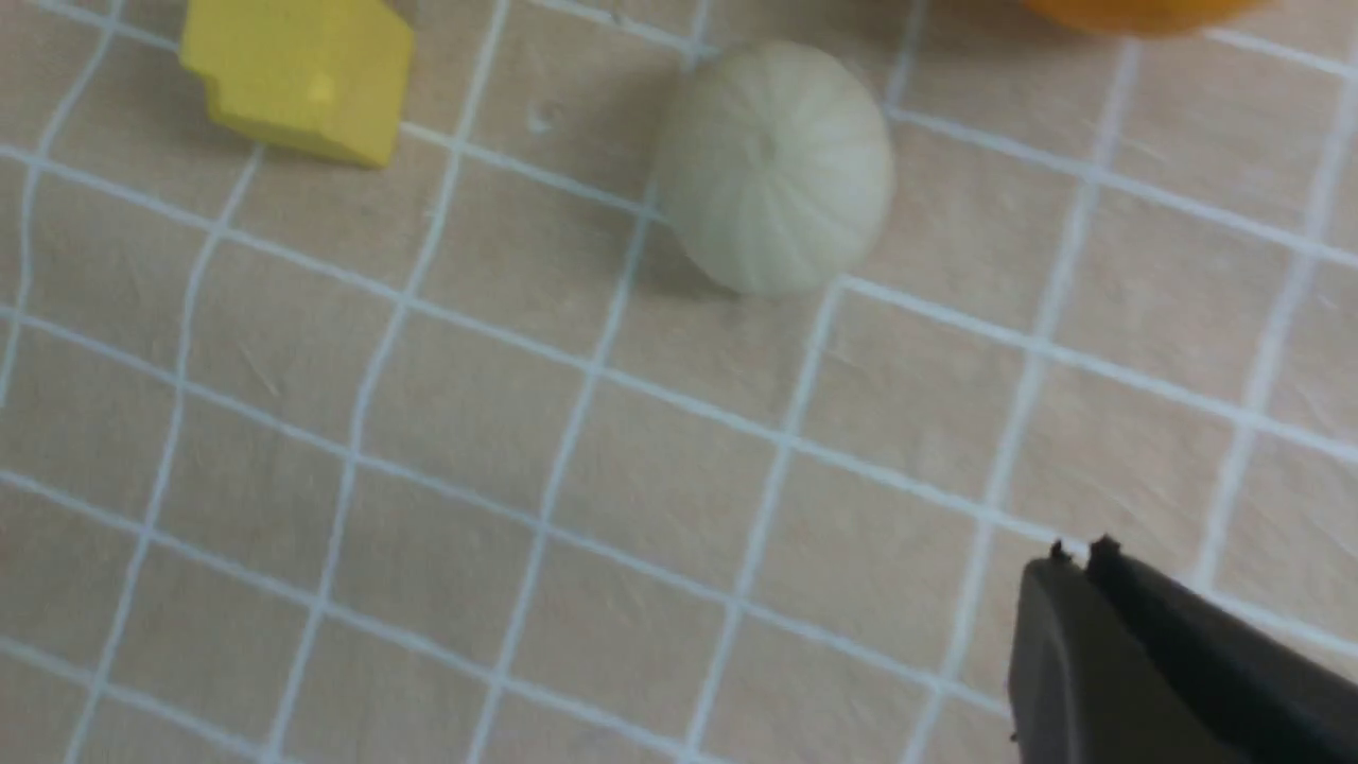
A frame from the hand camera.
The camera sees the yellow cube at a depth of 0.201 m.
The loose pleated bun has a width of 0.048 m.
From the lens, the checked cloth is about 0.225 m away.
